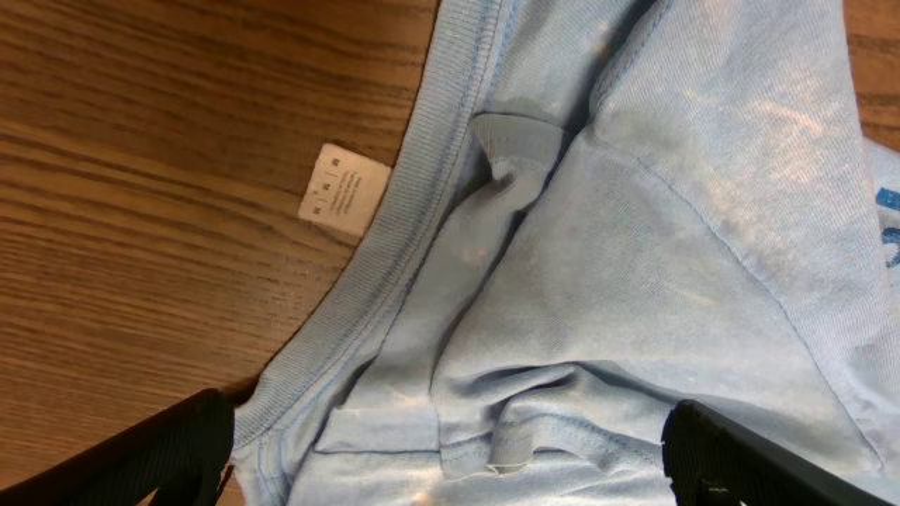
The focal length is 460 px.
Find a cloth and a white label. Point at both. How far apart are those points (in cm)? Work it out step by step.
Cloth: at (626, 259), depth ≈ 14.4 cm
White label: at (348, 183), depth ≈ 14.6 cm
Offset in the image plane ≈ 9.2 cm
Depth offset = 14.6 - 14.4 = 0.2 cm
Distance = sqrt(offset in the image plane^2 + depth offset^2) = sqrt(9.2^2 + 0.2^2) = 9.2 cm
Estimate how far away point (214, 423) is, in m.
0.089
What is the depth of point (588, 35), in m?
0.128
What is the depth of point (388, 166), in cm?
14.5
